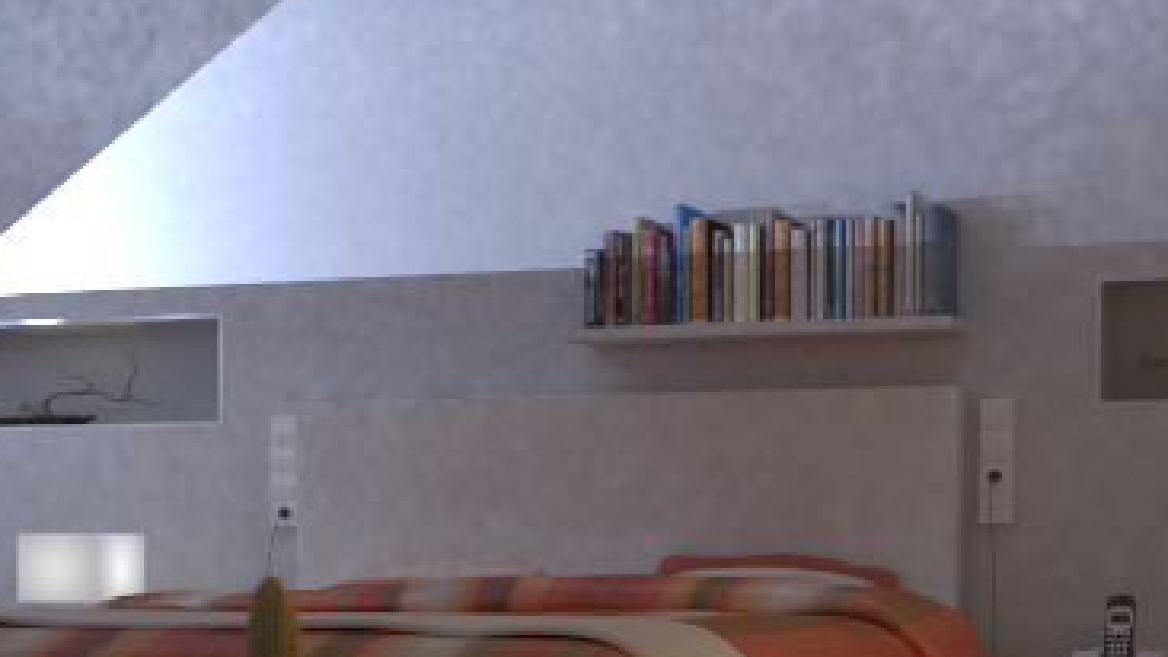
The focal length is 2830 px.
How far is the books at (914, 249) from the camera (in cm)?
647.8
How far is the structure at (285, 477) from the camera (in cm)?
730.3
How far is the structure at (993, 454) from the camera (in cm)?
652.1
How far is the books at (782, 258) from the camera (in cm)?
660.6
